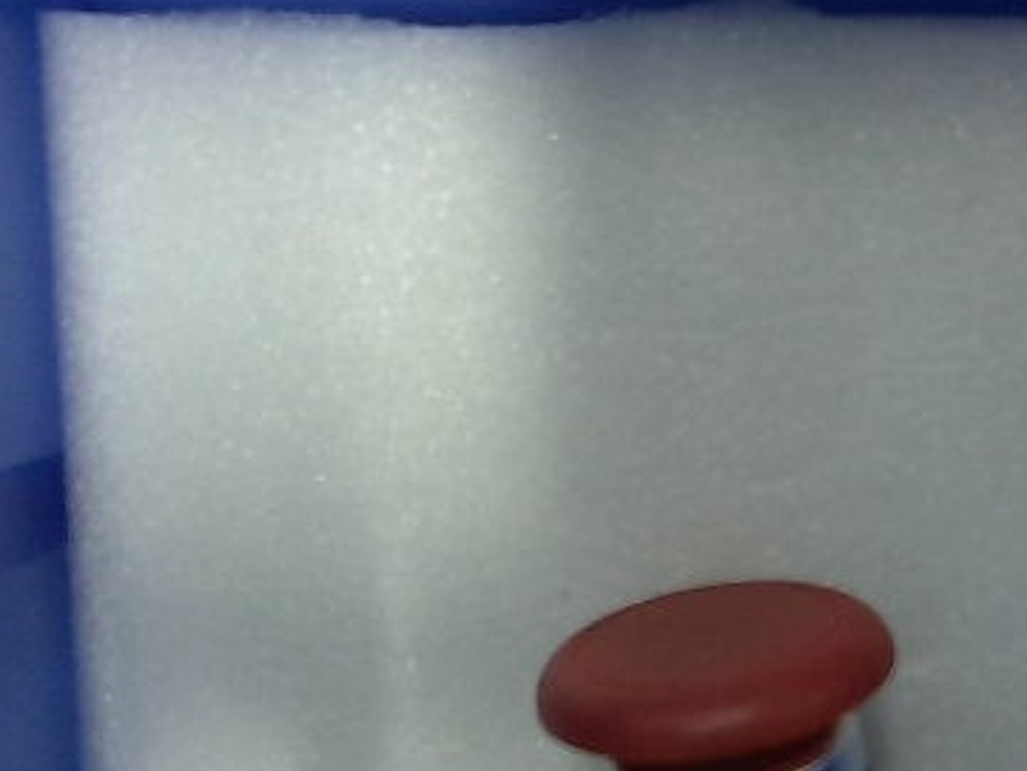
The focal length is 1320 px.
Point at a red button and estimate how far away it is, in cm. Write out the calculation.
Position in the image: (726, 681)
Edges: (538, 702), (892, 667)
Size in the image = sqrt((892 - 538)^2 + (702 - 667)^2) = 356 px
Physical size: about 3.7 cm
Distance = focal length * physical size / size in the image = 1320 * 3.7 / 356 = 13.7 cm
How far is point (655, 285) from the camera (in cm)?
15.9
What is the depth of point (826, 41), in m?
0.157
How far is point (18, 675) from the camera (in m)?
0.152
